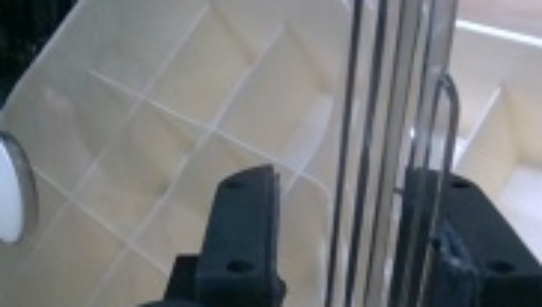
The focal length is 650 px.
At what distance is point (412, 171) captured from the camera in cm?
8.3

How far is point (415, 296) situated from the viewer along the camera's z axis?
8.8cm

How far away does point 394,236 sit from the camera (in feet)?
0.279

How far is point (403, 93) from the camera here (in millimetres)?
79

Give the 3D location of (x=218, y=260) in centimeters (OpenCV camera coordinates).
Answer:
(-0.6, 1.3, 7.8)

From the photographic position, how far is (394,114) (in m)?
0.080

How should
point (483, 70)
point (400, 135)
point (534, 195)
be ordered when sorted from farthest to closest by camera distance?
point (534, 195), point (483, 70), point (400, 135)

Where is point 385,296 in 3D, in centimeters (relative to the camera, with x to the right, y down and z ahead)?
(1.6, 2.0, 8.7)

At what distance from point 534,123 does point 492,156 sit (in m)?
0.019

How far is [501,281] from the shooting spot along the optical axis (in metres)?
0.072

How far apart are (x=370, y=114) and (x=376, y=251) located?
19 mm

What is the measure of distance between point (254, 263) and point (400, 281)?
0.88 inches

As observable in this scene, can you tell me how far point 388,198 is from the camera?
0.083 meters

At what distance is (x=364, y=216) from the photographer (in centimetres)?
8.3

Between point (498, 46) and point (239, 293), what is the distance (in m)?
0.172

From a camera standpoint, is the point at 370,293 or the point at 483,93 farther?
the point at 483,93

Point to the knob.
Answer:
[4,189]
